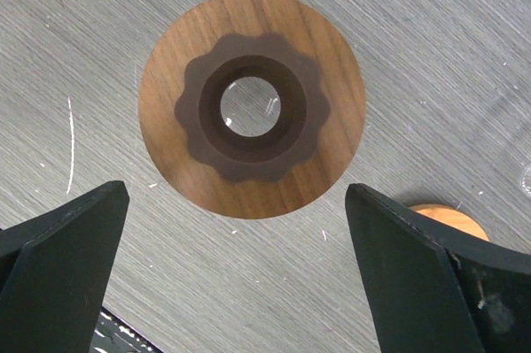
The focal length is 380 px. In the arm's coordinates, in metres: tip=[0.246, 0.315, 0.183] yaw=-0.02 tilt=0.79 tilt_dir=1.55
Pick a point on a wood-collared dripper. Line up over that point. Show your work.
Wood-collared dripper: pixel (251, 114)
Going straight down, the gripper lands at: (234, 181)
Gap right in the image ≈ 0.012 m
Gap up in the image ≈ 0.028 m
Image right, in the arm's axes = (cos(yaw), sin(yaw)) = (cos(-0.02), sin(-0.02)) = (1.000, -0.020)
Image up, in the arm's axes = (-sin(yaw), cos(yaw)) = (0.020, 1.000)
Move = gap right × image right + gap up × image up = 0.012 × (1.000, -0.020) + 0.028 × (0.020, 1.000) = (0.013, 0.028) m
Target = tip + move = (0.246, 0.315) + (0.013, 0.028) = (0.259, 0.343) m
Length of the move = √(0.013² + 0.028²) = 0.031 m
Lined up already (within 0.02 m)? 0.031 ≥ 0.02, so no
